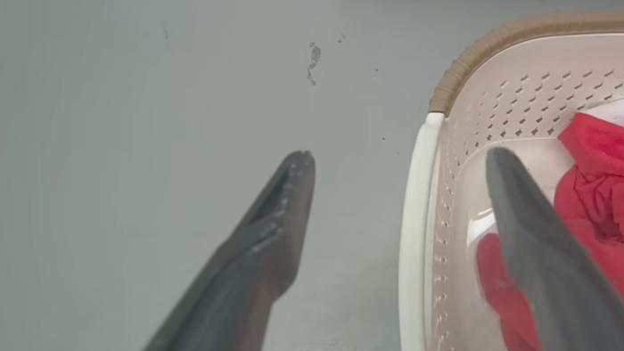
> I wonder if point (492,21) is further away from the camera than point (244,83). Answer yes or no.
No.
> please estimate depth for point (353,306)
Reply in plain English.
The depth is 35.1 centimeters.
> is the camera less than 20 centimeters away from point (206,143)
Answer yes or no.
No.
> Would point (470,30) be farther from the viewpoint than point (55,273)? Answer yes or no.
No.
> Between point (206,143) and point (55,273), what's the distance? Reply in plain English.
Around 17.0 centimeters.
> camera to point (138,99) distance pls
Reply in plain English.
45.7 centimeters from the camera.
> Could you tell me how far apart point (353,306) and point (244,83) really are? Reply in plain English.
Best guess: 22.4 centimeters.
